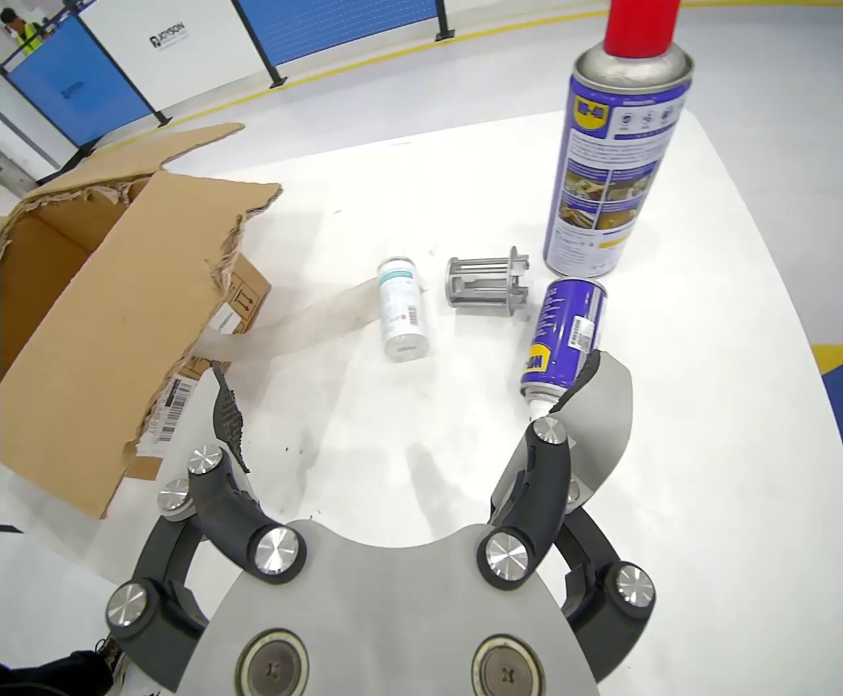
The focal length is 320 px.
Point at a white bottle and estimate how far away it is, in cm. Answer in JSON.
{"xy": [403, 309], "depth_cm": 27.9}
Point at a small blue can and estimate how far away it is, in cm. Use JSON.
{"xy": [563, 337], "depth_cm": 21.4}
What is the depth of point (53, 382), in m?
0.20
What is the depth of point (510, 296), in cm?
24.4
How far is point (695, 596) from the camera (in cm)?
16.4
